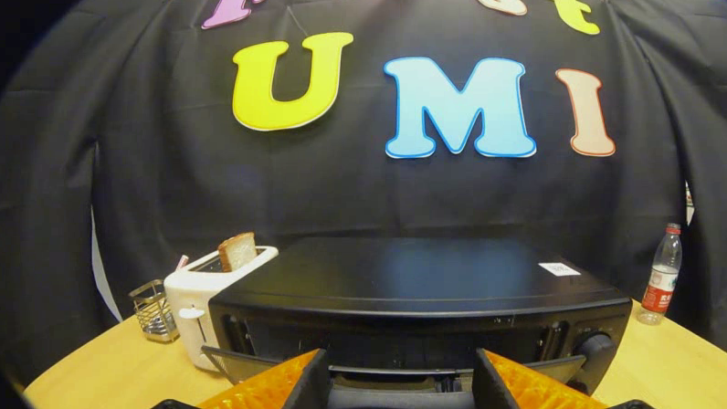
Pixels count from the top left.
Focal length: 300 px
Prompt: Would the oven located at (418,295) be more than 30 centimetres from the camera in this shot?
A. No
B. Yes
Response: A.

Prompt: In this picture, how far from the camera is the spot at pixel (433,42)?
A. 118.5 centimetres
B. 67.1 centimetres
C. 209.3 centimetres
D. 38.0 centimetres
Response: B.

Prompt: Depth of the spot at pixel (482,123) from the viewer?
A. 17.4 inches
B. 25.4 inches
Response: B.

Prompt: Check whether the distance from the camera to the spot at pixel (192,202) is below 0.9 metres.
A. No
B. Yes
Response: B.

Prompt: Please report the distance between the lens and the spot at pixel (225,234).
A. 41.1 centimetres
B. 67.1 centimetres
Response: B.

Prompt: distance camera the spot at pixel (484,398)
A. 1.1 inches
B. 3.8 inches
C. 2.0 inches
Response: B.

